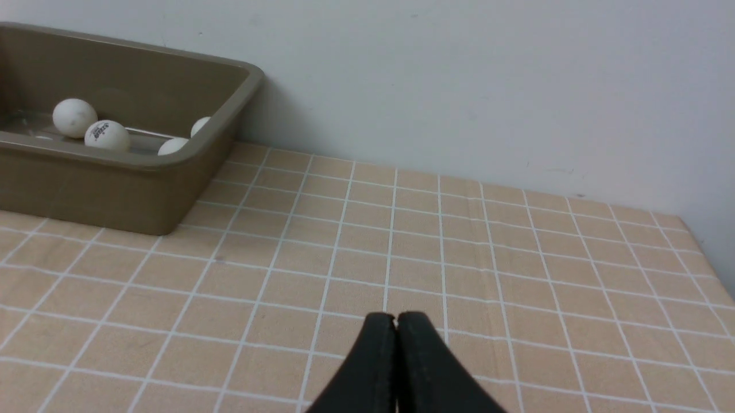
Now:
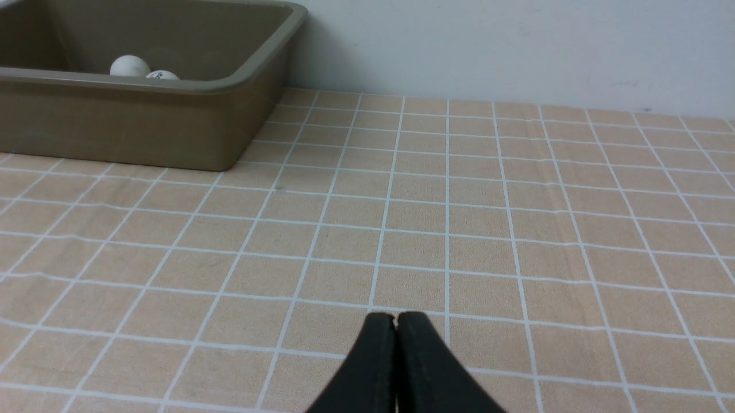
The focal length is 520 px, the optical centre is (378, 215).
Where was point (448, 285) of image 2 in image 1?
hidden
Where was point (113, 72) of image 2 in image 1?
[56, 117]
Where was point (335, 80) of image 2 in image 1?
[287, 138]
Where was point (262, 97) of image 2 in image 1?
[211, 159]
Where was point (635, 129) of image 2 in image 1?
[567, 215]
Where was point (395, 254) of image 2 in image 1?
[331, 342]
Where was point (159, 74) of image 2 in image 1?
[105, 125]
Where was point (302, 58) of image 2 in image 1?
[256, 115]
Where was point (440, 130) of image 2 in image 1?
[386, 202]
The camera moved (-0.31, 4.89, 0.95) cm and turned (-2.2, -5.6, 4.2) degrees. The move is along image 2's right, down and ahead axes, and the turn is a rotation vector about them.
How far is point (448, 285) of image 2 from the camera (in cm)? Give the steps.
Match in image 1: hidden, so can't triangulate
Depth: about 33.6 cm
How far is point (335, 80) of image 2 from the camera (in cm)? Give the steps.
Match in image 1: (287, 138)
Lens distortion: small
With the camera's turn undone = (287, 138) rotated by (2.2, 5.6, -4.2) degrees = (332, 124)
Disparity in y = 124 - 80 = 44 px
Pixels from centre = 124 - 215 = -91 px
Depth = (focal length * move down - pixels from centre * move ahead) / disparity = (520 * 4.89 - (-91) * 0.95) / 44 = (2542.8 - (-86.45)) / 44 = 2629.25 / 44 = 59.8 cm
